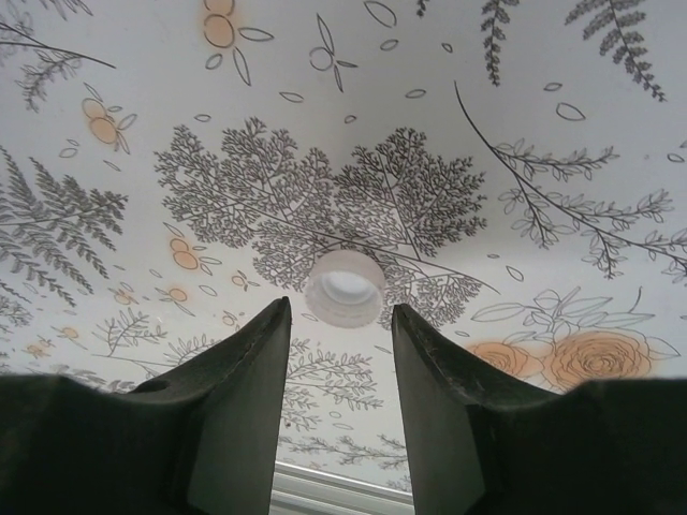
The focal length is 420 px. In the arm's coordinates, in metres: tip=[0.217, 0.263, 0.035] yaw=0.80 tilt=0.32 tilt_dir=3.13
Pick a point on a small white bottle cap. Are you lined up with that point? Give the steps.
Small white bottle cap: at (345, 289)
Where the gripper would land: (351, 278)
Gap right in the picture ≈ -0.004 m
Gap up in the picture ≈ -0.009 m
Picture right, in the arm's axes = (cos(yaw), sin(yaw)) = (cos(0.80), sin(0.80)) = (0.697, 0.717)
Picture up, in the arm's axes = (-sin(yaw), cos(yaw)) = (-0.717, 0.697)
Move = gap right × picture right + gap up × picture up = -0.004 × (0.697, 0.717) + (-0.009) × (-0.717, 0.697) = (0.004, -0.009) m
New position = tip + move = (0.217, 0.263) + (0.004, -0.009) = (0.221, 0.254) m
Distance to move = √(0.004² + (-0.009)²) = 0.010 m
Lined up (within 0.02 m)? 0.010 < 0.02, so yes
